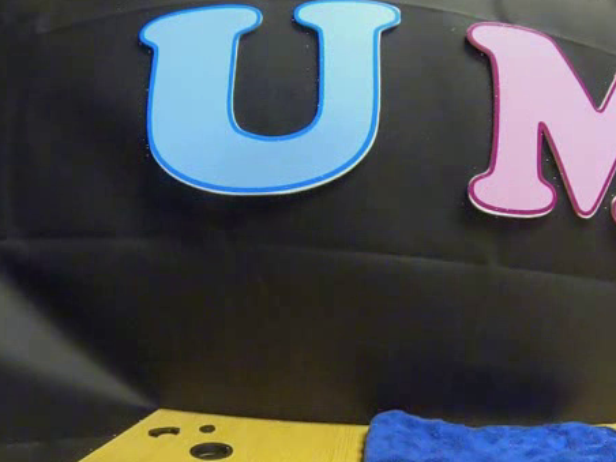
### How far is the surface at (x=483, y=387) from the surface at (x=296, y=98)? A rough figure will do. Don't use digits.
Twenty inches

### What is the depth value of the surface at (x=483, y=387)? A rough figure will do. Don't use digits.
Twenty-one inches

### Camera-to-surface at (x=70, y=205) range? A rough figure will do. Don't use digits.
Twenty-two inches

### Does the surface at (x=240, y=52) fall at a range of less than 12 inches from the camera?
Nope

